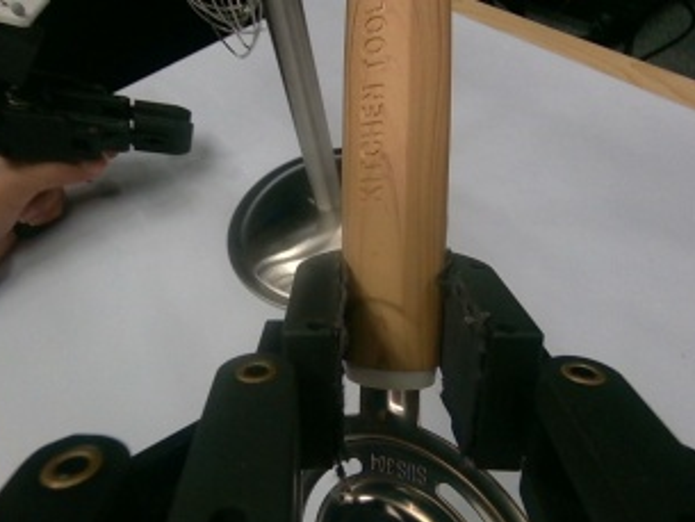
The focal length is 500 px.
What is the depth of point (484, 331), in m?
0.075
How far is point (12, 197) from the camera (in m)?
0.319
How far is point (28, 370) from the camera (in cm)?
30.2
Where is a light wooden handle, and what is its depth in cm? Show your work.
Pixel: (397, 35)
Endpoints: (343, 192), (446, 195)
Span in pixels = sqrt((446 - 343)^2 + (195 - 192)^2) = 103 px
Actual span: about 2.0 cm
Depth = focal length * actual span / span in pixels = 500 * 2.0 / 103 = 9.7 cm
